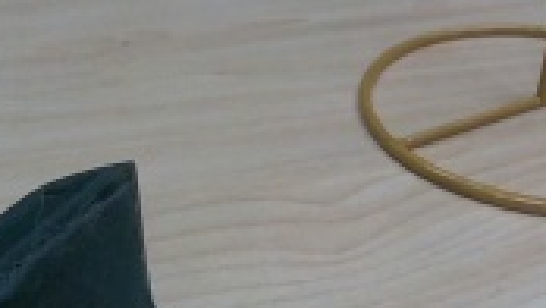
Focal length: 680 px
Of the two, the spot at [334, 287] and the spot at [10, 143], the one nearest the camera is the spot at [334, 287].
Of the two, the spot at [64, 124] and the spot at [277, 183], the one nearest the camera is the spot at [277, 183].
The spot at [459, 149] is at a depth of 26.1 cm.
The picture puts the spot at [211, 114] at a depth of 29.5 cm.
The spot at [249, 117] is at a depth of 29.2 cm.
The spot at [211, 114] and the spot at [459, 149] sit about 10.4 cm from each other.
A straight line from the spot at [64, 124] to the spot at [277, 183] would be 9.8 cm long.
